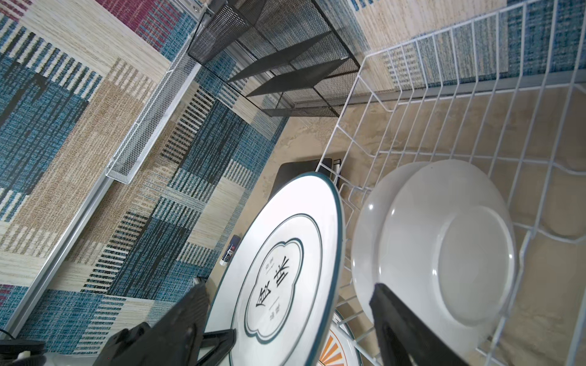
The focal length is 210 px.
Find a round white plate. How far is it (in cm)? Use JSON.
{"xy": [446, 250], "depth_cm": 18.9}
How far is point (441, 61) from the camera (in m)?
0.391
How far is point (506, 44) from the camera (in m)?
0.318
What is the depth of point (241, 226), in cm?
71.8
